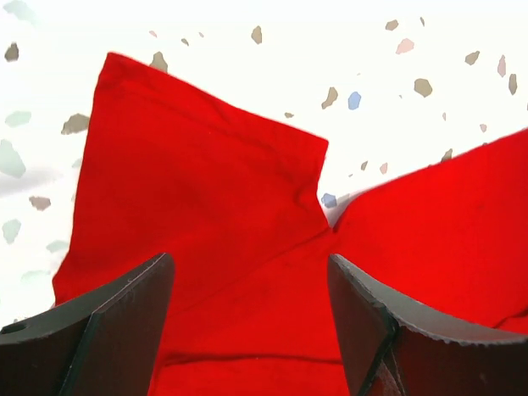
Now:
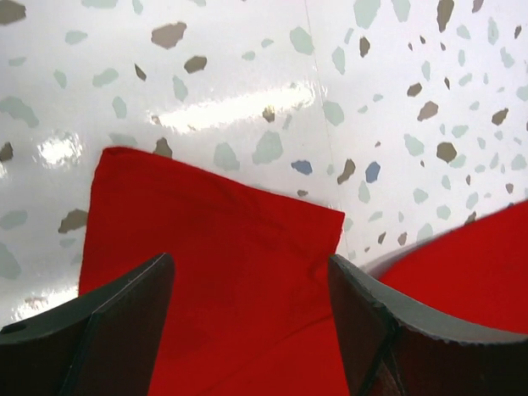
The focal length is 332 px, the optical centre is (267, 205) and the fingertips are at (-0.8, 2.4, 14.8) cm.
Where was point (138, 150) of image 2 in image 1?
[136, 61]
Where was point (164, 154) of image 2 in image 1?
[160, 67]
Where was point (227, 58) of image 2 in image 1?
out of view
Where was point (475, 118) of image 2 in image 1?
[449, 57]
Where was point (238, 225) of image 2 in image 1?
[229, 144]
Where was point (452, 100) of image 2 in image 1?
[428, 38]
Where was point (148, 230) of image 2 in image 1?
[145, 139]
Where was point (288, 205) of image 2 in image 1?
[276, 129]
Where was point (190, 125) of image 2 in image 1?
[184, 39]
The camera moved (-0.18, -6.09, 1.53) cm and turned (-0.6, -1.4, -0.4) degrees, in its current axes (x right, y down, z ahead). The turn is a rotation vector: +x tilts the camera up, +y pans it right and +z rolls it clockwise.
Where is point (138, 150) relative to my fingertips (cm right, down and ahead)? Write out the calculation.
Same point in image 1: (136, 61)
Lens distortion: small
Without the rotation = (136, 61) rotated by (0.6, 1.4, 0.4) degrees = (146, 57)
Parallax in y = 57 − 150 = -93 px
Pixels from centre = 57 − 205 = -148 px
Depth = (focal length × move down − pixels from centre × move ahead) / parallax = (332 × (-6.09) − (-148) × 1.53) / (-93) = (-2021.88 − (-226.44)) / (-93) = -1795.44 / (-93) = 19.3 cm
Right of the camera = (x − centre x) × depth / focal length = (138 − 267) × 19.3 / 332 = -7.5 cm
Down from the camera = (y − centre y) × depth / focal length = (150 − 205) × 19.3 / 332 = -3.2 cm
From the fingertips = (right, down, depth) − fingertips = (-7.5, -3.2, 19.3) − (-0.8, 2.4, 14.8) = (-6.7, -5.6, 4.5) cm
Between the fingers? no
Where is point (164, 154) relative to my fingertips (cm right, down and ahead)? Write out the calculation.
Same point in image 1: (160, 67)
Lens distortion: small
Without the rotation = (160, 67) rotated by (0.6, 1.4, 0.4) degrees = (169, 63)
Parallax in y = 63 − 154 = -91 px
Pixels from centre = 63 − 205 = -142 px
Depth = (focal length × move down − pixels from centre × move ahead) / parallax = (332 × (-6.09) − (-142) × 1.53) / (-91) = (-2021.88 − (-217.26)) / (-91) = -1804.62 / (-91) = 19.8 cm
Right of the camera = (x − centre x) × depth / focal length = (164 − 267) × 19.8 / 332 = -6.1 cm
Down from the camera = (y − centre y) × depth / focal length = (154 − 205) × 19.8 / 332 = -3.0 cm
From the fingertips = (right, down, depth) − fingertips = (-6.1, -3.0, 19.8) − (-0.8, 2.4, 14.8) = (-5.3, -5.4, 5.0) cm
Between the fingers? no
